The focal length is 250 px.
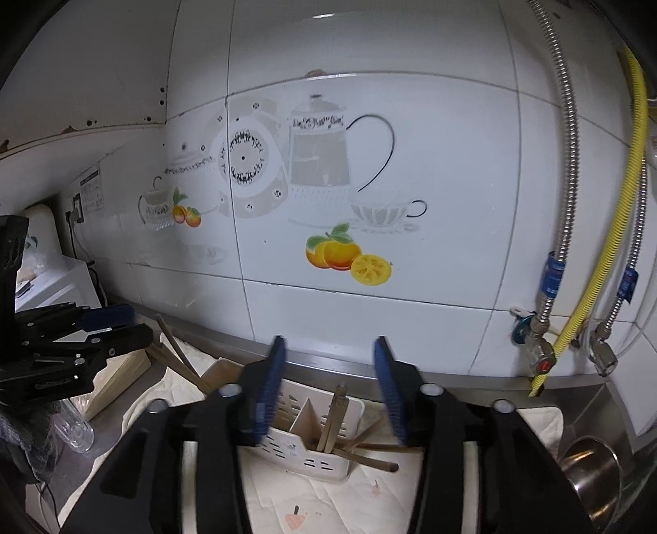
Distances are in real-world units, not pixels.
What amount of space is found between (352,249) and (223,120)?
0.229m

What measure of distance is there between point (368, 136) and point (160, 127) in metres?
0.316

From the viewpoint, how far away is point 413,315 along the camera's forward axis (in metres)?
0.290

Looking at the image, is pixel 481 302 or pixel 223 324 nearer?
pixel 481 302

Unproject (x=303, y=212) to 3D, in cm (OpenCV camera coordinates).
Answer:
(-2.7, -7.5, 27.6)

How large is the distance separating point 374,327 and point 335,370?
0.084 meters

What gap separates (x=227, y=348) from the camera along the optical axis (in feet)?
1.239

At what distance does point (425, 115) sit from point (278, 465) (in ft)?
1.512

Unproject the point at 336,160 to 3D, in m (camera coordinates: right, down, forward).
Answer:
(0.009, -0.123, 0.241)

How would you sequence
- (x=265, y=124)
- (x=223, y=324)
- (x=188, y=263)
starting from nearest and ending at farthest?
(x=265, y=124) → (x=188, y=263) → (x=223, y=324)

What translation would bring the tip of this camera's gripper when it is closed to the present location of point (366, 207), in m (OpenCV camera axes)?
(0.039, -0.112, 0.124)

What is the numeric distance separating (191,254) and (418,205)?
1.084ft

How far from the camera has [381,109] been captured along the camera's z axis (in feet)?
0.668

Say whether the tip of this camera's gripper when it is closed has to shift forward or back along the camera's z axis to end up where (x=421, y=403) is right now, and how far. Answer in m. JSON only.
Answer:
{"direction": "back", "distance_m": 0.054}

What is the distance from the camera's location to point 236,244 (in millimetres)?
322

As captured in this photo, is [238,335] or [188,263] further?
[238,335]

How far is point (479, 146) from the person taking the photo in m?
0.190

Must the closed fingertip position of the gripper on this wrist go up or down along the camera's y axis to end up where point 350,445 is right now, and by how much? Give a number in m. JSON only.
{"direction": "down", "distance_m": 0.126}

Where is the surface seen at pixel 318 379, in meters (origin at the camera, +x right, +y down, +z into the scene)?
(-0.013, 0.144, 0.345)

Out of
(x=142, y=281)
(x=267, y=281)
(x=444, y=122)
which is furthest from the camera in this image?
(x=142, y=281)

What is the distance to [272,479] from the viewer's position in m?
0.269

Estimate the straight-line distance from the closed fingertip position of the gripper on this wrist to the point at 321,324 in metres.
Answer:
0.208

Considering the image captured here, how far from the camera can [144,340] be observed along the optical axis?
5.84 inches

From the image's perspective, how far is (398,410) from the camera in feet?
0.258

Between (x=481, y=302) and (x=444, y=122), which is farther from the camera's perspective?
(x=481, y=302)

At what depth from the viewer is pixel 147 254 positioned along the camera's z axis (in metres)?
0.397
